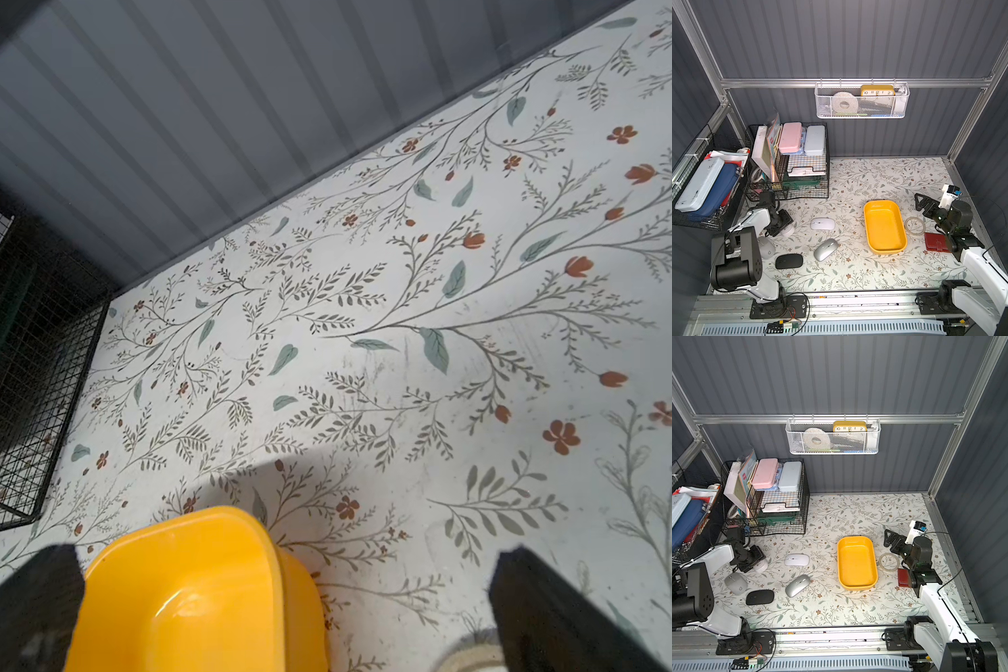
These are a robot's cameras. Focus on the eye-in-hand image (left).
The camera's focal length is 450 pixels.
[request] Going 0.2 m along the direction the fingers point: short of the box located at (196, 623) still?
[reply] No
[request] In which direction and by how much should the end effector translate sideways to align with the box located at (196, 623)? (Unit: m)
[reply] Left: 0.062 m
